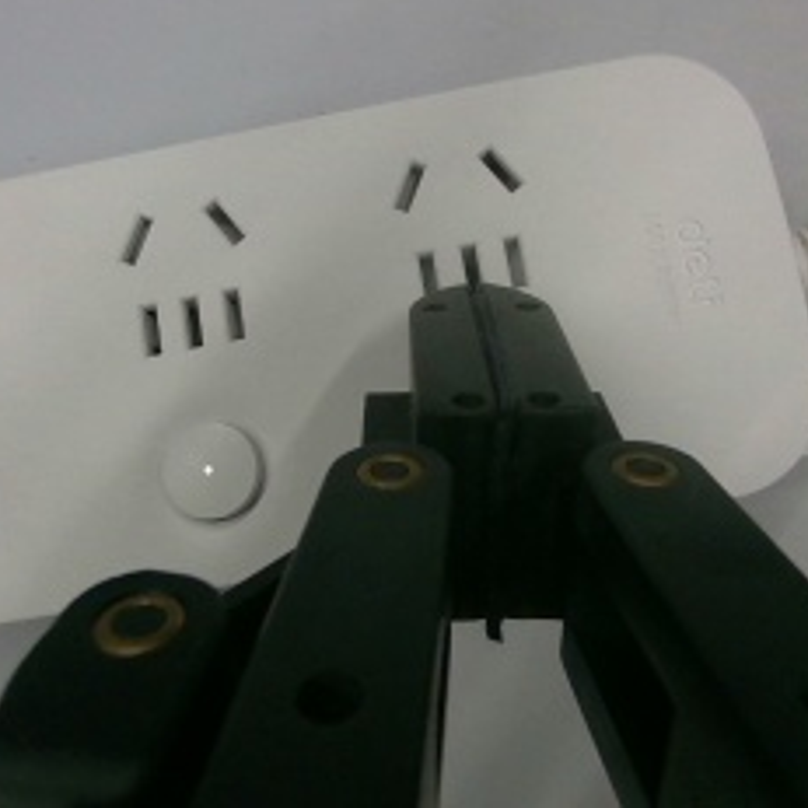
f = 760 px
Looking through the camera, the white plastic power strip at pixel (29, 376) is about 0.11 m away.
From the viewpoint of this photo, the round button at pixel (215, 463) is 0.11 m away.
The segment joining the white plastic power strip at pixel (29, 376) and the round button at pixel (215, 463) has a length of 0.03 m.
